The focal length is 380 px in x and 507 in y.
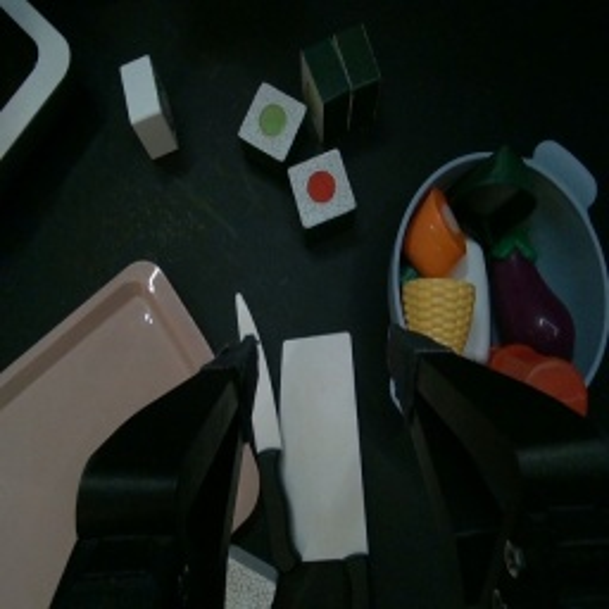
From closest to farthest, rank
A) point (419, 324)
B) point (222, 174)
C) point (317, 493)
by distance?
point (419, 324) < point (317, 493) < point (222, 174)

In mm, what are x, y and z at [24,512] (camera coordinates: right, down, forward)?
(-188, 105, 249)

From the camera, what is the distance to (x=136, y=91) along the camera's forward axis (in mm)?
257

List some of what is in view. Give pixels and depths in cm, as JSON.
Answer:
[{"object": "knife", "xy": [265, 412], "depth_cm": 24.9}, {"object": "white block", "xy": [248, 584], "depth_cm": 21.6}]

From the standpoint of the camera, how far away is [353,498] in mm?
241

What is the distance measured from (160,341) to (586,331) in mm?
276

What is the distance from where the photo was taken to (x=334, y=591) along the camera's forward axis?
23.2 centimetres

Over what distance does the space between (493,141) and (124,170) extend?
288 millimetres

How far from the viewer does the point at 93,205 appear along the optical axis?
285mm

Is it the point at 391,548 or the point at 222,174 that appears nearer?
the point at 391,548

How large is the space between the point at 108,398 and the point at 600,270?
32.2 centimetres

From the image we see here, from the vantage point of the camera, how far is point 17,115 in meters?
0.25

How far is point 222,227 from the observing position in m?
0.28

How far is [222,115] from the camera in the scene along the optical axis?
0.974 ft

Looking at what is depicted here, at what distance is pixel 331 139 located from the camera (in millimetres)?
292

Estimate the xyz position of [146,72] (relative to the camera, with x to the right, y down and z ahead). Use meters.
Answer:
(-0.110, -0.122, 0.259)

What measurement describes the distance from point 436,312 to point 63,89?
11.16 inches

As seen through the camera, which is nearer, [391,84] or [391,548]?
[391,548]
